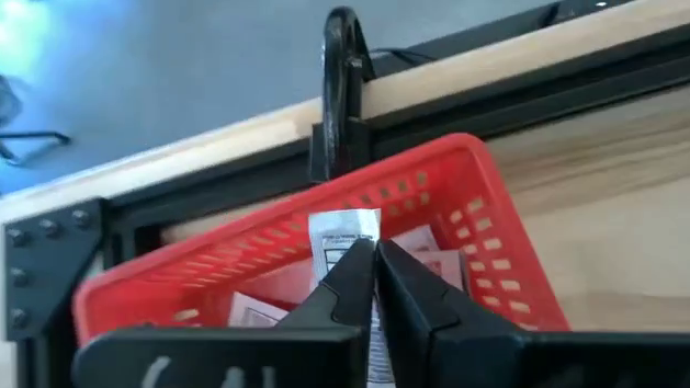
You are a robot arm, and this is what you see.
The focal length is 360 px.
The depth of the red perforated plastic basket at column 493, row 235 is 11.4 cm.
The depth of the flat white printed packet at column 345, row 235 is 10.5 cm.
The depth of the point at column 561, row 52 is 16.1 cm.
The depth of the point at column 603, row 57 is 14.3 cm.
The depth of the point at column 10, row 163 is 145.9 cm.
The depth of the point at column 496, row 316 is 6.4 cm.
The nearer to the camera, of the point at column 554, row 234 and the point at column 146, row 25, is the point at column 554, row 234.
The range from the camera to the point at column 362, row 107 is 17.5 cm.
